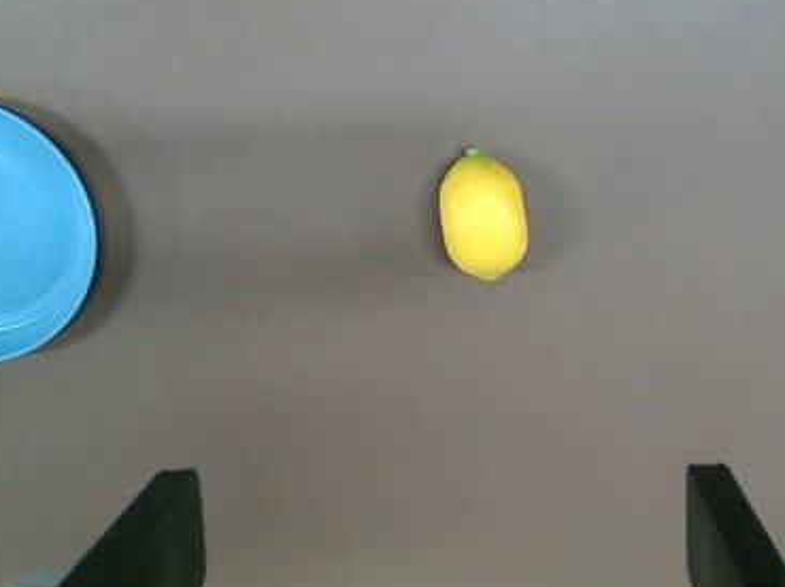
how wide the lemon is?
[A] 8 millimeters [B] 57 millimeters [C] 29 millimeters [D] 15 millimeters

B

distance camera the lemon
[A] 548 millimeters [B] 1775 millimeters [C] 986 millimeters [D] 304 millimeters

A

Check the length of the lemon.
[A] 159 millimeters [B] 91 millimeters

B

